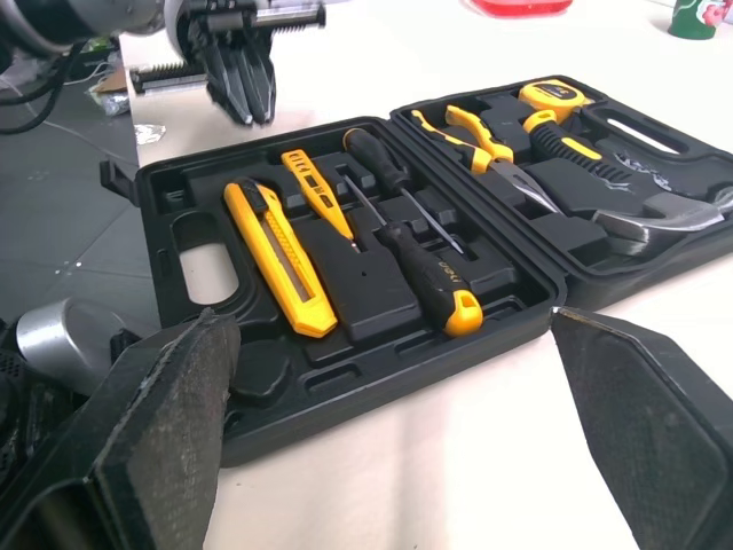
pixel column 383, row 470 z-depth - 18 centimeters
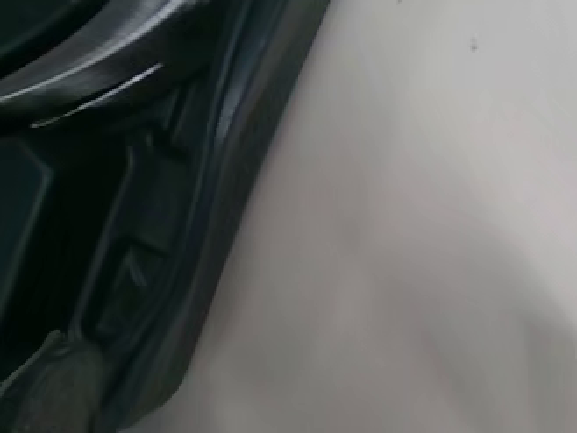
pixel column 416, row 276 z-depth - 13 centimeters
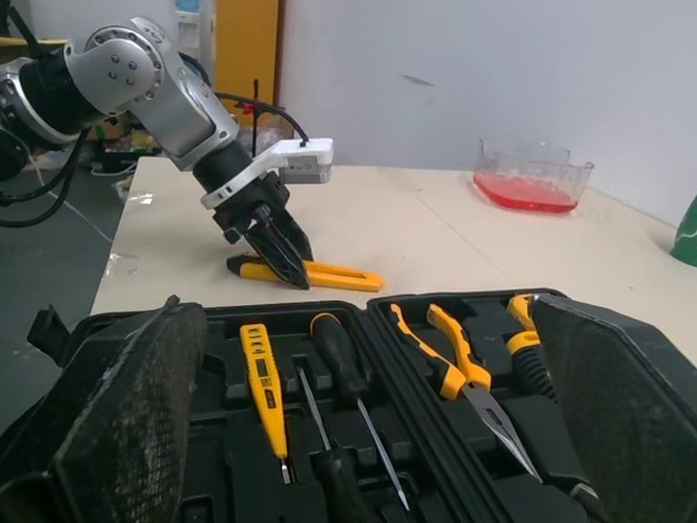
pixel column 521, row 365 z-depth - 32 centimeters
